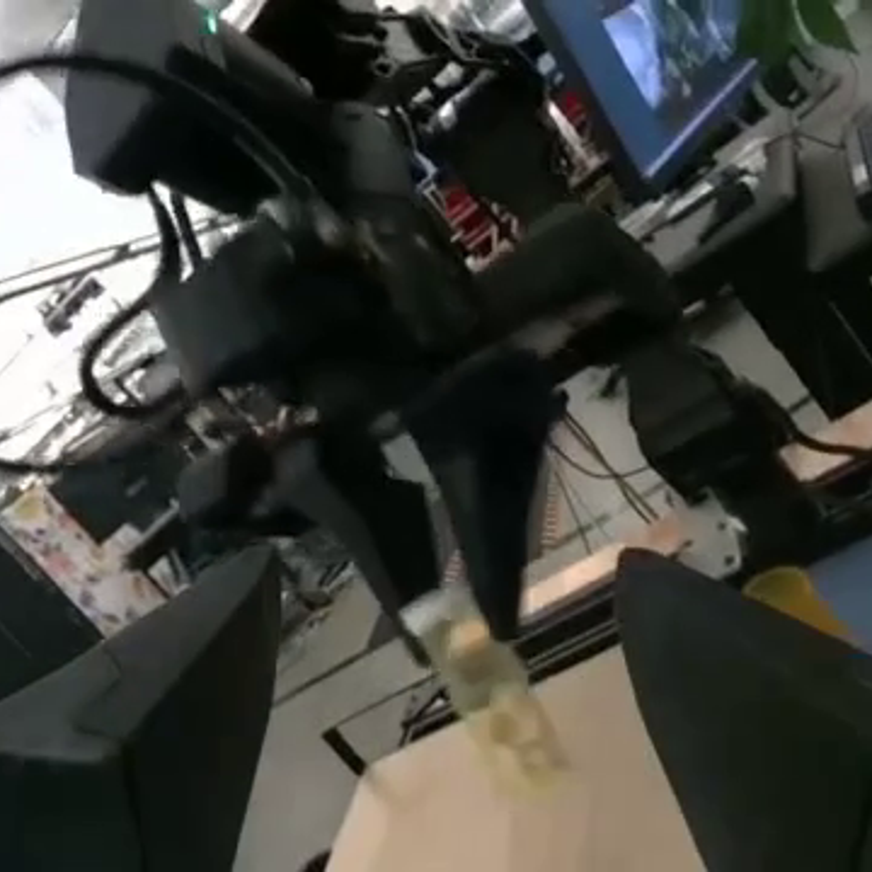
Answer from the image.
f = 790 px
Looking at the gripper, is the pale medicine bottle at (488, 698) off to its left or its right?
Right.
Determine if the end effector, advanced 7.4 inches along its pointing direction, would still be short of the pale medicine bottle at (488, 698). (yes/no)
No
